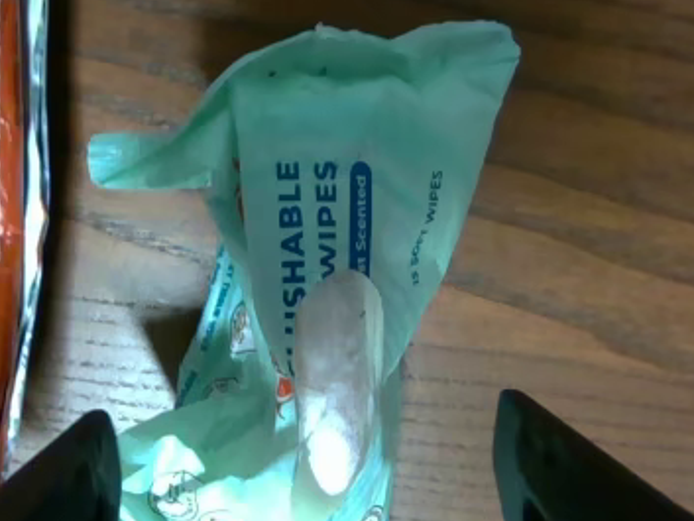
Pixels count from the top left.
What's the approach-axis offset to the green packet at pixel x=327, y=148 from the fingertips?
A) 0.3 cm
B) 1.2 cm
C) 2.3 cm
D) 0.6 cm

C) 2.3 cm

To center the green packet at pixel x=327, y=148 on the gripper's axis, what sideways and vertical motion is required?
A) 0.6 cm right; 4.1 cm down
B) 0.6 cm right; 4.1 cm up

B) 0.6 cm right; 4.1 cm up

